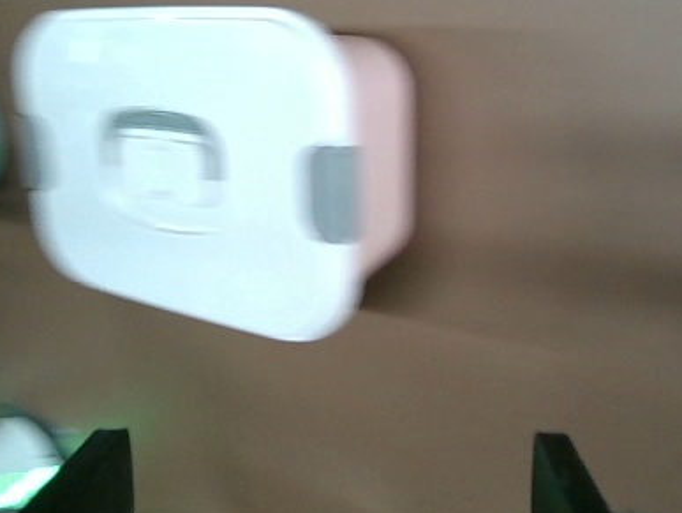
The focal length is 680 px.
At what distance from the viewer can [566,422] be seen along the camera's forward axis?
0.575 metres

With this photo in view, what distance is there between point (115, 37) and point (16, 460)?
747mm

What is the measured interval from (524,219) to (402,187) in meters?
0.104

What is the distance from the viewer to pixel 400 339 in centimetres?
64.4

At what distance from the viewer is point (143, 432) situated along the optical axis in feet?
2.998

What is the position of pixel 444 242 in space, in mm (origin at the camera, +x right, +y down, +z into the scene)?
(90, -13, 587)

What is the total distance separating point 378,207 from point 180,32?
19.1 cm

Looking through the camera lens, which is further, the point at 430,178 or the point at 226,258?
the point at 430,178

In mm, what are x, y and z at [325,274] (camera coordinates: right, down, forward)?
(-10, 11, 474)

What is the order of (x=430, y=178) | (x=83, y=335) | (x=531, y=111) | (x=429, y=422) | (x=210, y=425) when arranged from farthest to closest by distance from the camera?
(x=83, y=335)
(x=210, y=425)
(x=429, y=422)
(x=430, y=178)
(x=531, y=111)

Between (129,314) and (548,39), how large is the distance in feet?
1.974

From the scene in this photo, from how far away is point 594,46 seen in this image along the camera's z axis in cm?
47.1

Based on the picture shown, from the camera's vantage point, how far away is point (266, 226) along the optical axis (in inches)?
19.25

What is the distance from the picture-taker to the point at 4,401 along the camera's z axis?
1.092m

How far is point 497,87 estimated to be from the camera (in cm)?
51.9

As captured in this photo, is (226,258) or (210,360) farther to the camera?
(210,360)

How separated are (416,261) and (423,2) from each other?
22.2 centimetres

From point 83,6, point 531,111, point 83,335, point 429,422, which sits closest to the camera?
point 531,111

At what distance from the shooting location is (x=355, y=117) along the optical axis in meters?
0.453

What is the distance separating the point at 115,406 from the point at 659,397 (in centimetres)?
68.5

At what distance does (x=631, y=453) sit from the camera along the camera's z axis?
550mm

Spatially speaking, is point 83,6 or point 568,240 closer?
point 568,240

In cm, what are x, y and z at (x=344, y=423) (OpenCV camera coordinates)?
(0.5, 17.0, 71.5)
